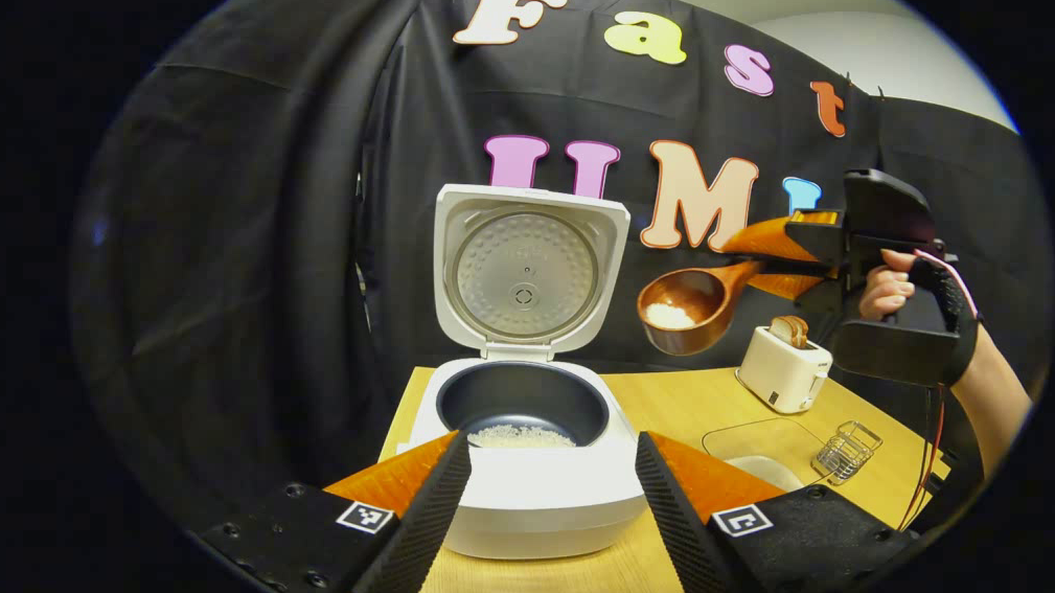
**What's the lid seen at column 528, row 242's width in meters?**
~0.225 m

